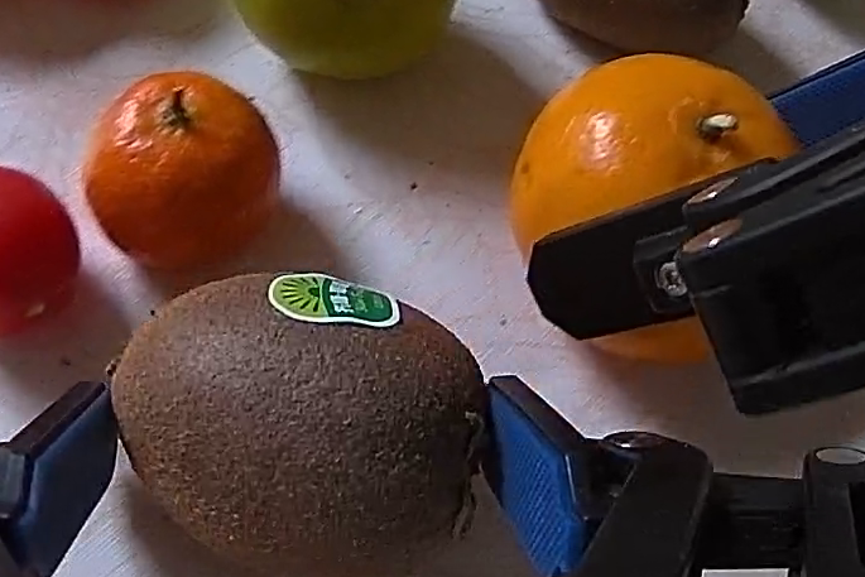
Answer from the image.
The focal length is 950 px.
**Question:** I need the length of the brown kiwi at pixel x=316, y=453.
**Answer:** It's 2.1 inches long.

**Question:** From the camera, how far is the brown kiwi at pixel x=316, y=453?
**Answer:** 4.8 inches.

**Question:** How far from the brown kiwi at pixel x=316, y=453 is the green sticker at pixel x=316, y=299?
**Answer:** They're about 1.0 inches apart.

